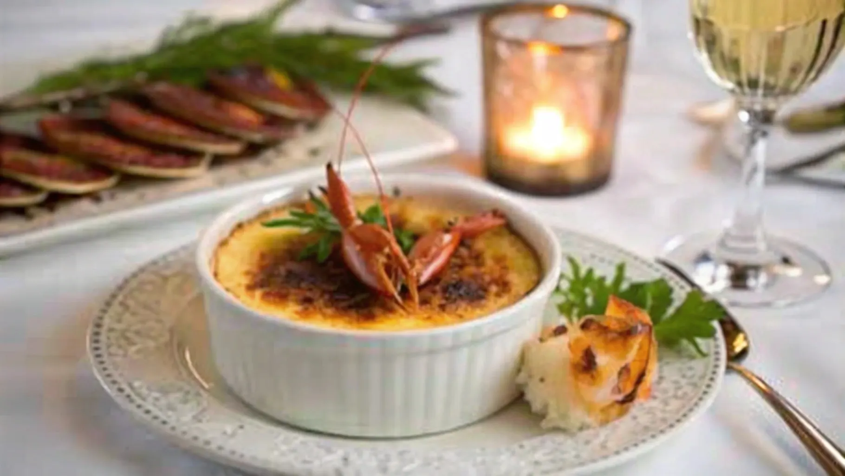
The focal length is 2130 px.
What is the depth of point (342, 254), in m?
0.74
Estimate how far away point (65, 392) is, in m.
0.74
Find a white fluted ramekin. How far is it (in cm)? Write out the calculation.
Position in the image: (376, 359)
Edge pixels: (214, 357), (541, 321)
Apparent size = sqrt((541 - 214)^2 + (357 - 321)^2) = 329 px
Real size ≈ 10.9 cm
Depth = focal length * real size / apparent size = 2130 * 10.9 / 329 = 70.6 cm
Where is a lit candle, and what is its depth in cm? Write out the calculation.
Position in the image: (548, 138)
Edge pixels: (506, 135), (590, 140)
Apparent size = sqrt((590 - 506)^2 + (140 - 135)^2) = 84 px
Real size ≈ 3.6 cm
Depth = focal length * real size / apparent size = 2130 * 3.6 / 84 = 91.3 cm
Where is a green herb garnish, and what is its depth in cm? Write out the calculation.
Position in the image: (641, 296)
Edge pixels: (560, 282), (712, 323)
Apparent size = sqrt((712 - 560)^2 + (323 - 282)^2) = 157 px
Real size ≈ 5.6 cm
Depth = focal length * real size / apparent size = 2130 * 5.6 / 157 = 76.0 cm
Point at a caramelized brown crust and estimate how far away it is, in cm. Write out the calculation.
Position in the image: (364, 307)
Edge pixels: (217, 277), (536, 280)
Apparent size = sqrt((536 - 217)^2 + (280 - 277)^2) = 319 px
Real size ≈ 11.0 cm
Depth = focal length * real size / apparent size = 2130 * 11.0 / 319 = 73.4 cm
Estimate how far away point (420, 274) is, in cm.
72.8
